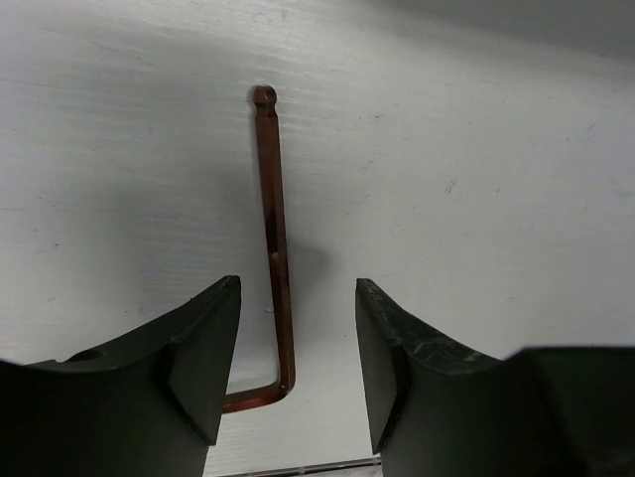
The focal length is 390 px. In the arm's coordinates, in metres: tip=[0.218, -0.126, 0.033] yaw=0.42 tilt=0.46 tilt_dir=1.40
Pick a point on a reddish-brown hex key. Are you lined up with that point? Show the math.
Reddish-brown hex key: pixel (268, 134)
Spot straight below the gripper: (284, 258)
Offset right in the image ≈ -0.005 m
Offset up in the image ≈ 0.054 m
Image right, in the arm's axes = (cos(yaw), sin(yaw)) = (cos(0.42), sin(0.42)) = (0.913, 0.408)
Image up, in the arm's axes = (-sin(yaw), cos(yaw)) = (-0.408, 0.913)
Move = offset right × image right + offset up × image up = -0.005 × (0.913, 0.408) + 0.054 × (-0.408, 0.913) = (-0.027, 0.047) m
Target = tip + move = (0.218, -0.126) + (-0.027, 0.047) = (0.191, -0.079) m
Distance to move = √((-0.027)² + 0.047²) = 0.054 m
Lined up (within 0.02 m)? 0.054 ≥ 0.02, so no
